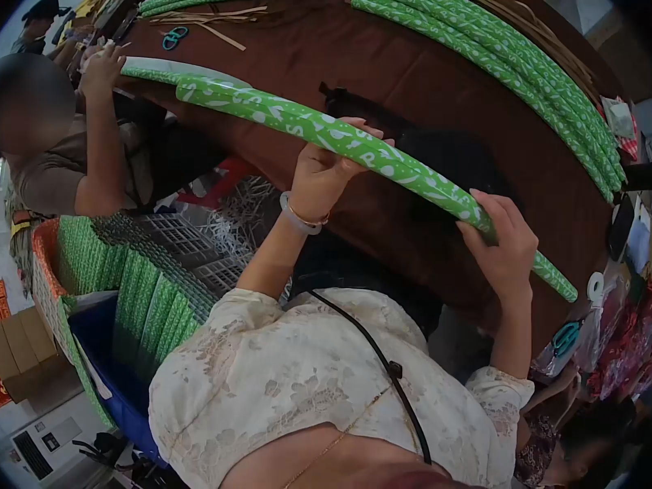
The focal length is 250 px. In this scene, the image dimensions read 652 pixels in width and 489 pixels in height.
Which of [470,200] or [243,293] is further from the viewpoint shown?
[243,293]

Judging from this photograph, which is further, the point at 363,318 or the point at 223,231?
the point at 223,231

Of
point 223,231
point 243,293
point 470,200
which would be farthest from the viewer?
point 223,231

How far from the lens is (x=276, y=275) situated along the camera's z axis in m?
0.343

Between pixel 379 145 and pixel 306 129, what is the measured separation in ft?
0.208

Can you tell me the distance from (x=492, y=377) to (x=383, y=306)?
22.9cm

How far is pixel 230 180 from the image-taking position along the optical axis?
123.5 centimetres

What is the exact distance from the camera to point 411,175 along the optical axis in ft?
0.688

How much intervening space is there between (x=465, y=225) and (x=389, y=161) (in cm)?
11.5

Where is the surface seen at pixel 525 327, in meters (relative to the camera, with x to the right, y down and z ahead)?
(0.247, 0.100, 0.221)

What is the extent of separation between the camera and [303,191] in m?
0.262

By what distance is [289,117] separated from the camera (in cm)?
18.5

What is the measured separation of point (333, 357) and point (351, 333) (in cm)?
5.0

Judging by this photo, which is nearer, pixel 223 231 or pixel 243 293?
pixel 243 293

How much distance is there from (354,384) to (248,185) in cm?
123.3

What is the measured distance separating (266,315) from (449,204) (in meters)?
0.248

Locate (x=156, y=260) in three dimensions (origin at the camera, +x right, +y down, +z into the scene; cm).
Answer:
(-67.1, 6.0, 82.7)

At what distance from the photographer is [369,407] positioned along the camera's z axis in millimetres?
183

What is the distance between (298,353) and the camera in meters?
0.198

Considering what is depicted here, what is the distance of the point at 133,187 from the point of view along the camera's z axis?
60.1 centimetres

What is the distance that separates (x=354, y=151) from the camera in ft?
0.660

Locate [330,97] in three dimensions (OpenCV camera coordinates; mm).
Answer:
(10, -249, 373)

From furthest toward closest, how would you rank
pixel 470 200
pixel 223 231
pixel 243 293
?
1. pixel 223 231
2. pixel 243 293
3. pixel 470 200
